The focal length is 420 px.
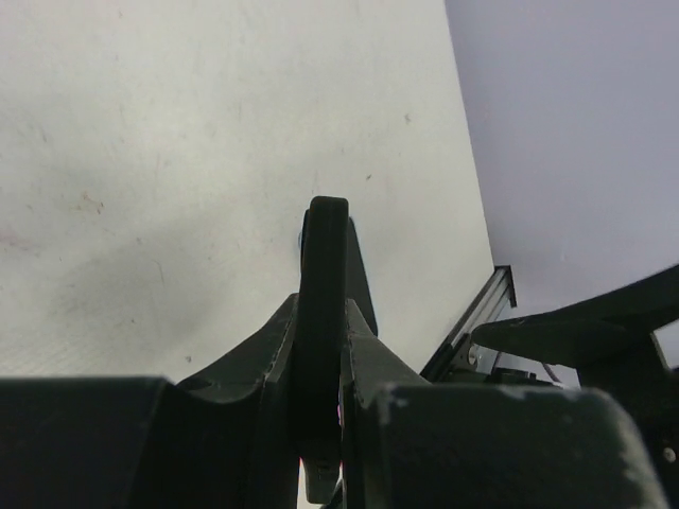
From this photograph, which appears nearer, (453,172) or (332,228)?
(332,228)

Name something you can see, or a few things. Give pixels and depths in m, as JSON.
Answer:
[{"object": "phone case", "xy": [325, 265], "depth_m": 0.116}]

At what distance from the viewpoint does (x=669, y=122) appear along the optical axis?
0.567m

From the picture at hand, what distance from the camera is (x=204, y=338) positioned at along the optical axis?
31.7cm

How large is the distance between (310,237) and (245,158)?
0.807ft

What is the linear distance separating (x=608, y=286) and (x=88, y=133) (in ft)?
2.559

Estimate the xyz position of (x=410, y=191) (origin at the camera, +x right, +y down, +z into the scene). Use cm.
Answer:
(9.4, -8.8, 54.1)

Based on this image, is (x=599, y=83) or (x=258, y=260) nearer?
(x=258, y=260)

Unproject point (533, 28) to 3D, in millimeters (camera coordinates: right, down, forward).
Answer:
(286, -338, 602)

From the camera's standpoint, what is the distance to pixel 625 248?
67.0 cm

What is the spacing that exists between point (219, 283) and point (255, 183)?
0.090 m

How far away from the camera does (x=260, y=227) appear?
1.173 feet

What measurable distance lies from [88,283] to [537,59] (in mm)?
658

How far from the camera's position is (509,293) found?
823 mm

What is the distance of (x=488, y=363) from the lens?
69.0cm

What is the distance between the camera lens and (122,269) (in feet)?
0.891

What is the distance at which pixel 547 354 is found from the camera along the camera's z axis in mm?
241

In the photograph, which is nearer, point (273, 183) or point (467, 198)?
point (273, 183)
